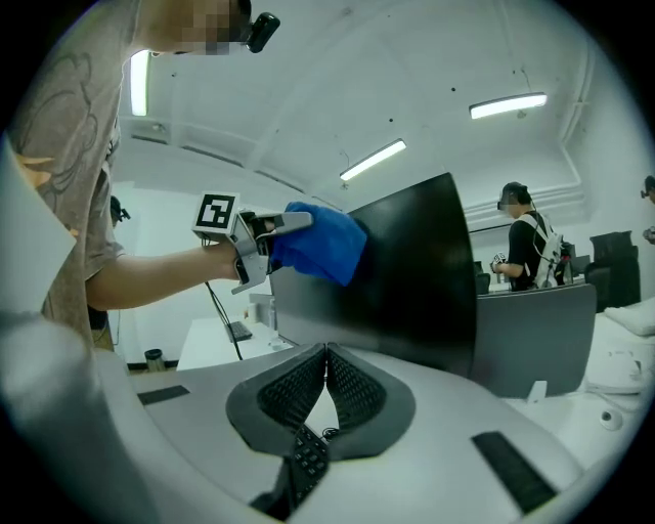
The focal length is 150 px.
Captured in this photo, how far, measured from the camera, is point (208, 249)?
21.3 centimetres

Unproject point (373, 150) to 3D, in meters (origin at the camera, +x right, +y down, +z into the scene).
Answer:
(0.841, -2.114, 2.438)

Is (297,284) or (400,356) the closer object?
(400,356)

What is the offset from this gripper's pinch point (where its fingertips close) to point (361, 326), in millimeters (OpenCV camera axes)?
(75, 72, 185)

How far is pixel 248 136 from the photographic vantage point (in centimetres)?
197.7

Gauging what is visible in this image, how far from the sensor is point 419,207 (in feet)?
0.684

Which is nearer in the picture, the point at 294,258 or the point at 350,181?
the point at 294,258

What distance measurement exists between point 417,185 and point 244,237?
274 mm

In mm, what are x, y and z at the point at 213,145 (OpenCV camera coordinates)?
(-2062, -2143, 1993)

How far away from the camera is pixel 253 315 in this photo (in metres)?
1.256

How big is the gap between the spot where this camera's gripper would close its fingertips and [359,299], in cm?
20.2

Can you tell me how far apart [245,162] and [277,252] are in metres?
3.273

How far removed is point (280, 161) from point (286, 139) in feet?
1.739

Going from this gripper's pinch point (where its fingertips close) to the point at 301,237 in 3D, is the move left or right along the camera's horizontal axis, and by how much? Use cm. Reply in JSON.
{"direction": "left", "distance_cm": 3.9}

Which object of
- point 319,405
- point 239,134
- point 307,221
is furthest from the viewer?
point 239,134

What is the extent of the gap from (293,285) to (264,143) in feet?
8.930

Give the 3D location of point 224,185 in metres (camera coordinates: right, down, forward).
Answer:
(-1.737, -1.329, 2.158)

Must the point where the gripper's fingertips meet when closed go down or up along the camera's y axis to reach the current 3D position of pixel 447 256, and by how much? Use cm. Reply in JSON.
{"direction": "up", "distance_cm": 6.4}

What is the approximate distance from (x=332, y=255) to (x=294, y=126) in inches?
109.27

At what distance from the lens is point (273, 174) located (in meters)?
2.880

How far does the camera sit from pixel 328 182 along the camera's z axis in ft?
10.450

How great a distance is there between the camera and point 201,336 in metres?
0.821

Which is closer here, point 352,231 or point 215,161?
point 352,231

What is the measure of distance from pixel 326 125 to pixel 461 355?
2933mm

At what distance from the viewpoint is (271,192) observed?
283.3 centimetres

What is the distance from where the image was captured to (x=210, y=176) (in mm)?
2003

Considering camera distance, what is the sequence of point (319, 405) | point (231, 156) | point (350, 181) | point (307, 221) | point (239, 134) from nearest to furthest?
point (307, 221)
point (319, 405)
point (239, 134)
point (231, 156)
point (350, 181)
